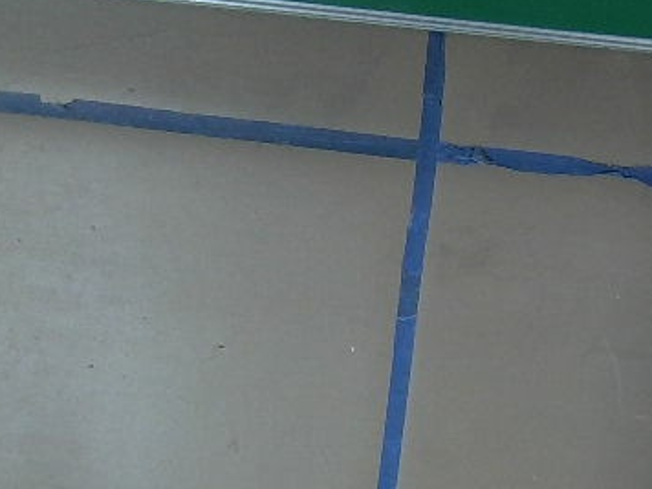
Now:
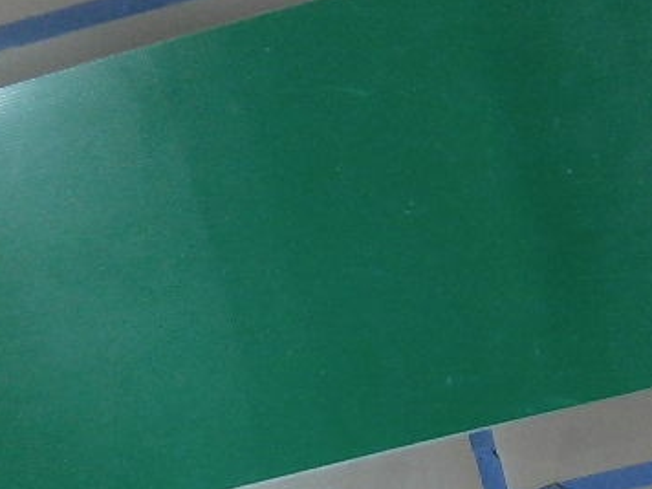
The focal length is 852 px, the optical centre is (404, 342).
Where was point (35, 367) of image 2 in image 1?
out of view
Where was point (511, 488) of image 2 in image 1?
[443, 138]
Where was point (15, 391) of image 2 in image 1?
out of view
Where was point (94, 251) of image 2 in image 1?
out of view
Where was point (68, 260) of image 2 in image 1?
out of view
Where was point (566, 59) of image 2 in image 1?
out of view
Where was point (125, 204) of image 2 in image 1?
out of view
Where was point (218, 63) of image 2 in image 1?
out of view
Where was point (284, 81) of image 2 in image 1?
out of view
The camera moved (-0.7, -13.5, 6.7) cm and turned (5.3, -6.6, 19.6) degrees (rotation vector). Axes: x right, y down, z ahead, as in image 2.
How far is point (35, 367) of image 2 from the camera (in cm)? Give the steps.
In image 1: out of view, so can't triangulate
Depth by eye ≈ 29.4 cm
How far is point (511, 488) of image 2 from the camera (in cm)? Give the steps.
In image 1: (443, 138)
Lens distortion: small
Corrected for the turn = (443, 138) rotated by (-5.3, 6.6, -19.6) degrees = (482, 199)
Disparity in y = 199 − 488 = -289 px
Pixels from centre = 199 − 342 = -143 px
Depth = (focal length × move down − pixels from centre × move ahead) / disparity = (852 × (-13.5) − (-143) × 6.7) / (-289) = (-11502 − (-958.1)) / (-289) = -10543.9 / (-289) = 36.5 cm
